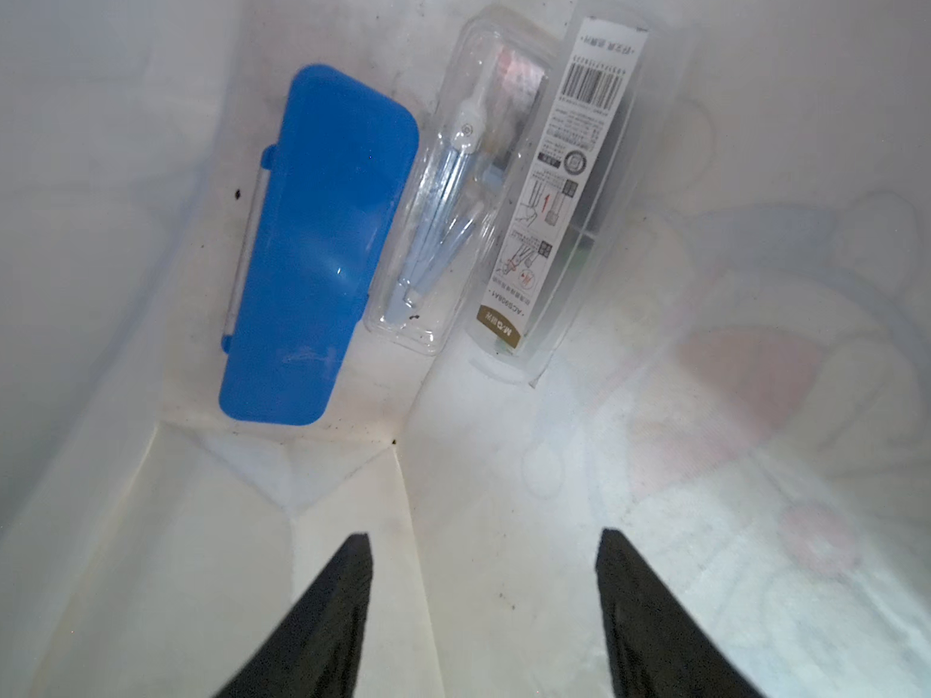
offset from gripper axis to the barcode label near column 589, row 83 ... Right: 46mm, then up: 100mm.
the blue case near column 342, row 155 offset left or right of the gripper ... Left: 61mm.
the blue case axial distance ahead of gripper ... 137mm.
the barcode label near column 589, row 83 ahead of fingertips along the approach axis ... 123mm.
